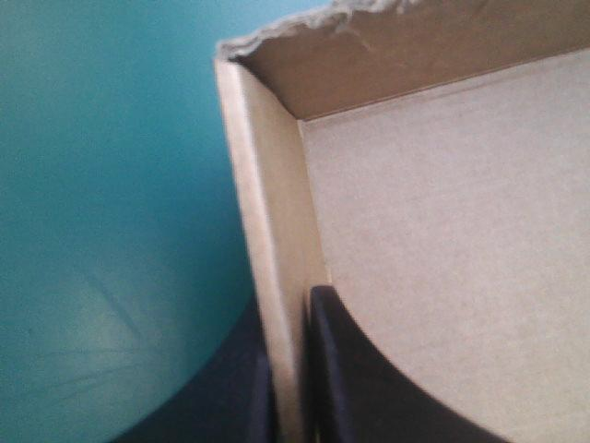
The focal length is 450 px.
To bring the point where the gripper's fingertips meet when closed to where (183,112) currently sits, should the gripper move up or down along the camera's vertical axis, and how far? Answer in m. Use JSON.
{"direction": "up", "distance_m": 0.066}

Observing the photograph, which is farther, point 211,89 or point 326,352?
point 211,89

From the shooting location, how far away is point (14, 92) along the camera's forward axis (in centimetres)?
18.2

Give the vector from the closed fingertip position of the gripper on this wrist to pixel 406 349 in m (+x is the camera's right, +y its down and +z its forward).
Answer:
(0.041, 0.025, 0.051)

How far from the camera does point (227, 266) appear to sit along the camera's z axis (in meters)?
0.18

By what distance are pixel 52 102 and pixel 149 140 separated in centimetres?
4.1

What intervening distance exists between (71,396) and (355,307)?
12.3 centimetres

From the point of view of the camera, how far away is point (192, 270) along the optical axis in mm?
185

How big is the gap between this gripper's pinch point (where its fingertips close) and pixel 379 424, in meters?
0.06

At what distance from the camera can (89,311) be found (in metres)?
0.19

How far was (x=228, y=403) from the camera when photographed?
6.8 cm

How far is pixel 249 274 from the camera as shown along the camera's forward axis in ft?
0.60

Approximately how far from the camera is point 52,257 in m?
0.19

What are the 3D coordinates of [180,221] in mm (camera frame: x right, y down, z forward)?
(-45, 9, 183)

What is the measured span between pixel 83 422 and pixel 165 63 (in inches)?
5.92

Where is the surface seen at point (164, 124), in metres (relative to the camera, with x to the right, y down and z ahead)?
(-0.050, -0.029, 0.181)

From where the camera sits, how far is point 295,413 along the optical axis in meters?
0.09

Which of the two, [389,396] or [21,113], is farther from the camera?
[21,113]

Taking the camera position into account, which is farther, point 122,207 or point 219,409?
point 122,207

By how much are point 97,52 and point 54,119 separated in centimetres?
3.2

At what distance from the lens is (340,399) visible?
69 mm

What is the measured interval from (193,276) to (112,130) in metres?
0.07

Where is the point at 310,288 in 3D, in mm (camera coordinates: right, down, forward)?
(5, 25, 124)

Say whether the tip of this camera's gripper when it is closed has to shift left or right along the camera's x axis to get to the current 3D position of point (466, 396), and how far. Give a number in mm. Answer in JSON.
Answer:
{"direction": "right", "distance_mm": 63}
